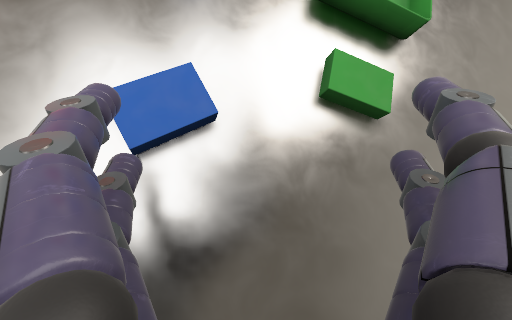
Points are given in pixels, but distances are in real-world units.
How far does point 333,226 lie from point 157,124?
0.217 meters

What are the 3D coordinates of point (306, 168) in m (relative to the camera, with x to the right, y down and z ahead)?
(0.059, 0.010, 0.302)

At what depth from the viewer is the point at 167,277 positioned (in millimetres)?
237

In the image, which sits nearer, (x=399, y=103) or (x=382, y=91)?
(x=382, y=91)

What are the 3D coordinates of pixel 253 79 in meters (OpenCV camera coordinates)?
(-0.003, -0.096, 0.309)

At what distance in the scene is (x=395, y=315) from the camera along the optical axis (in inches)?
3.25

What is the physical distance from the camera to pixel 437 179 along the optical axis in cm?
13.2

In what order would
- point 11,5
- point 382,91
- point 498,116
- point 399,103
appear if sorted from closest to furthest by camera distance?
point 498,116 < point 11,5 < point 382,91 < point 399,103

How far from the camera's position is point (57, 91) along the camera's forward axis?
9.68 inches

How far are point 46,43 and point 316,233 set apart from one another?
33.5 cm

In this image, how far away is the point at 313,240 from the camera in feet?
0.933

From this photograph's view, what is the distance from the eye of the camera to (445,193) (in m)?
0.067

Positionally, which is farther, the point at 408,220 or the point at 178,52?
the point at 178,52

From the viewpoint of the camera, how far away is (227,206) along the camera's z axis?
0.267 meters

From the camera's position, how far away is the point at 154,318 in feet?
0.284

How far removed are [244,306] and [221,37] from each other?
0.294 m

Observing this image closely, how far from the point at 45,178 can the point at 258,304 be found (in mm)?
240

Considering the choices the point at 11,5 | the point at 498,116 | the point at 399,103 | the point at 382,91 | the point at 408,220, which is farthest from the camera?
the point at 399,103

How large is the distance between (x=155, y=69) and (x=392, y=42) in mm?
341

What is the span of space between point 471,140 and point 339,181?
23.5 cm

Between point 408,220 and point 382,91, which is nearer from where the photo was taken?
point 408,220

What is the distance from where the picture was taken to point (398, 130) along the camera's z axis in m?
0.354

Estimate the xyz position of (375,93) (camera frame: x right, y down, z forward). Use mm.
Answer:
(150, -83, 325)
